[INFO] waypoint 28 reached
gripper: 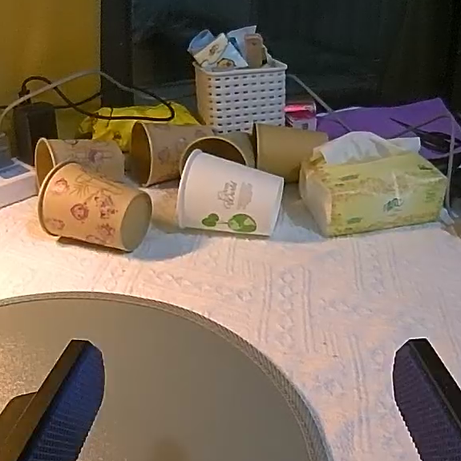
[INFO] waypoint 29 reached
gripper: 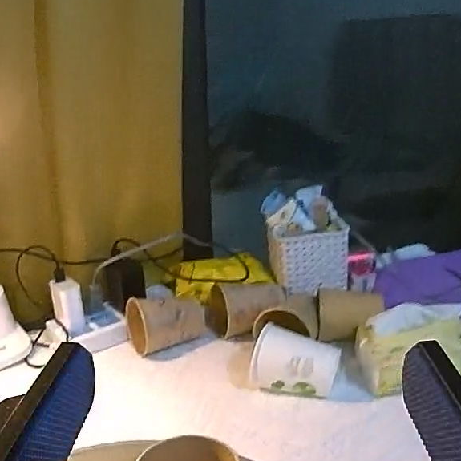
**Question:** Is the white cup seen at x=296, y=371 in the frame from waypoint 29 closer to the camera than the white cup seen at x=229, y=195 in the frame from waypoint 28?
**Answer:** Nope

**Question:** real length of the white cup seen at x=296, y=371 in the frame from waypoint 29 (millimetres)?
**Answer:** 91 mm

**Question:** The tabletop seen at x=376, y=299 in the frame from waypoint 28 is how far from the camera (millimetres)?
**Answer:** 359 mm

